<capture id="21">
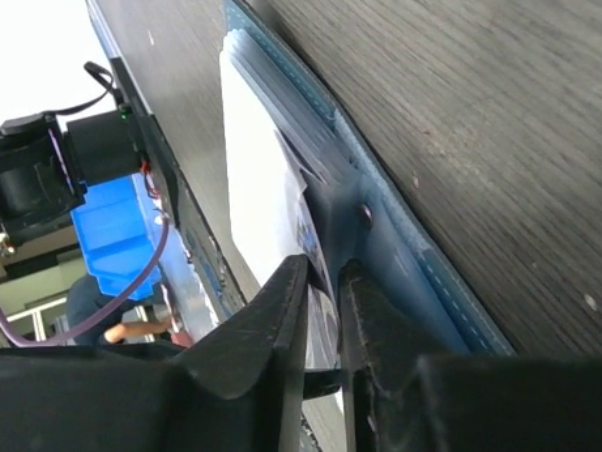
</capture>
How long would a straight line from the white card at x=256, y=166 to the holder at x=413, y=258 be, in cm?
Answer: 5.9
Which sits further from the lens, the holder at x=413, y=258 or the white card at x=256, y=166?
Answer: white card
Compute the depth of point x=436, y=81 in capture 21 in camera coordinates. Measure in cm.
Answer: 9.8
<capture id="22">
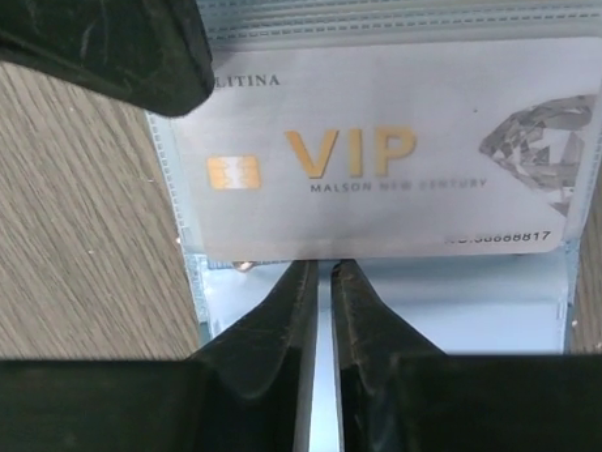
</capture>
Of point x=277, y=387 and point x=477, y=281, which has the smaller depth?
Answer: point x=277, y=387
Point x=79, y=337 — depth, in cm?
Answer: 17.3
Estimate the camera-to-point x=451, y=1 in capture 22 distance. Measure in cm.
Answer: 10.5
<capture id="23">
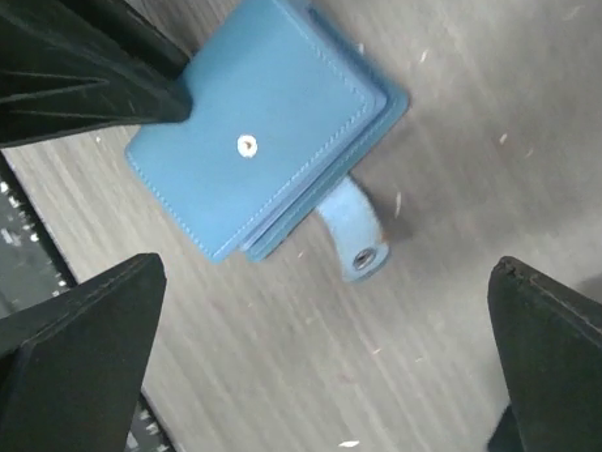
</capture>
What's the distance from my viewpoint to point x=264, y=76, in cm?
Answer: 21.7
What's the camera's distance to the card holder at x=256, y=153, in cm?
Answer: 22.7
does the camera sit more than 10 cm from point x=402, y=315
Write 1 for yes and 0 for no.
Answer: 1
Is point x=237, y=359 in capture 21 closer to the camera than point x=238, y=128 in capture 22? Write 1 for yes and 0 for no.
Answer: 1
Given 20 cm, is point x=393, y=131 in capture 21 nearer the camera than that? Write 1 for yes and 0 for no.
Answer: 1
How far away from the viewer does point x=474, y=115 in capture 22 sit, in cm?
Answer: 10.9
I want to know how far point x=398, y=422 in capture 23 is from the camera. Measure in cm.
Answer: 26.8
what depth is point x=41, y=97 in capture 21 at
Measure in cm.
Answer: 78.9
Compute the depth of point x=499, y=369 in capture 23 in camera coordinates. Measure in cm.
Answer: 24.3
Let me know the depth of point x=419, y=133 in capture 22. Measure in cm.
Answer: 11.3
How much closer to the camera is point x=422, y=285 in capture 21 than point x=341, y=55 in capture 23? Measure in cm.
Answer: 9.3
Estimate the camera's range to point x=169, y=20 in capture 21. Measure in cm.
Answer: 29.8
